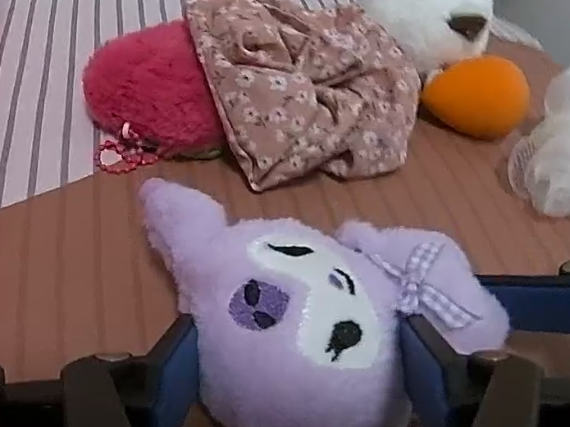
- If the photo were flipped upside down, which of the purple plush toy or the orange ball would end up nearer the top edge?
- the purple plush toy
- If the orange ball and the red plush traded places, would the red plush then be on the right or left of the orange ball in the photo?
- right
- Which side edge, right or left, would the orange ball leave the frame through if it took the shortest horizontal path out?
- right
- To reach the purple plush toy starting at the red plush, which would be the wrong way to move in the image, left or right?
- left
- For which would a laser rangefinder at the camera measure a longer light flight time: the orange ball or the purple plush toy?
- the orange ball
